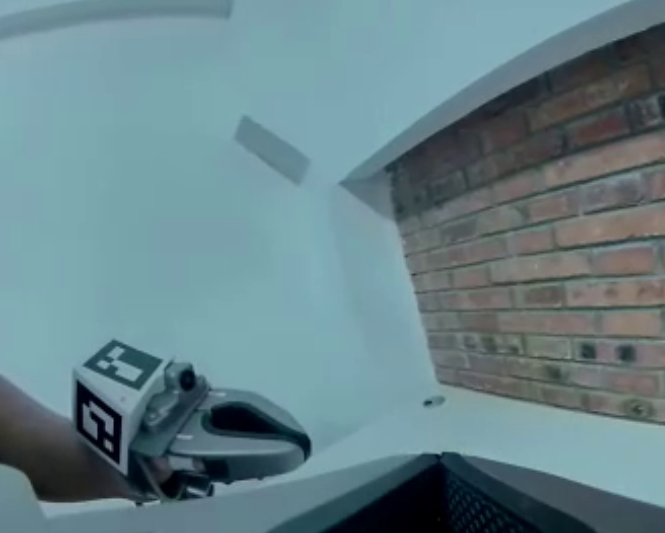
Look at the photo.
1. Can you tell how far point (457, 377) is from the camera? Measure in cm. Reply in plain English.
78.7 centimeters, roughly.
2. Can you tell how far point (256, 436) is from the camera? Measure in cm. Reply in plain English.
22.1 centimeters, roughly.
3. Can you tell how far point (270, 290) is from the camera? Measure in cm. Reply in plain English.
89.2 centimeters, roughly.
4. Can you tell how far point (584, 130) is from the camera? Measure in cm. Reply in plain English.
38.3 centimeters, roughly.
5. Can you tell how far point (205, 357) is from the camera? Measure in cm. Reply in plain English.
82.0 centimeters, roughly.
6. Can you tell how far point (445, 250) is from the camera? Measure in cm. Reply in plain English.
74.3 centimeters, roughly.
7. Give me the depth of point (378, 412). Measure in cm. Reply in plain English.
Estimated at 83.9 centimeters.
